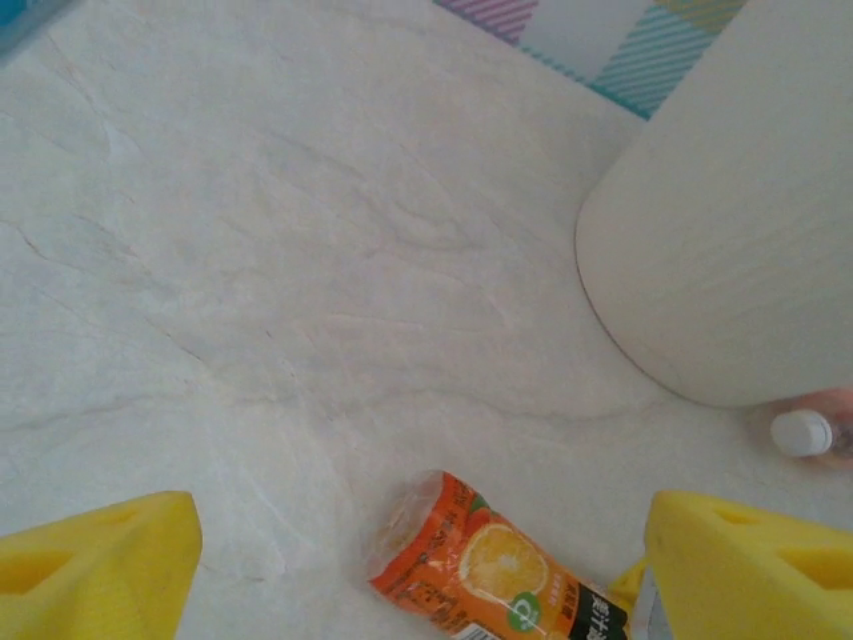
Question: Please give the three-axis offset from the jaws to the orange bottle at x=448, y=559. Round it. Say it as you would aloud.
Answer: Right zero inches, then down five inches, then forward three inches.

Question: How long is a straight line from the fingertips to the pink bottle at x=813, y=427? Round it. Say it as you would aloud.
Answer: Fourteen inches.

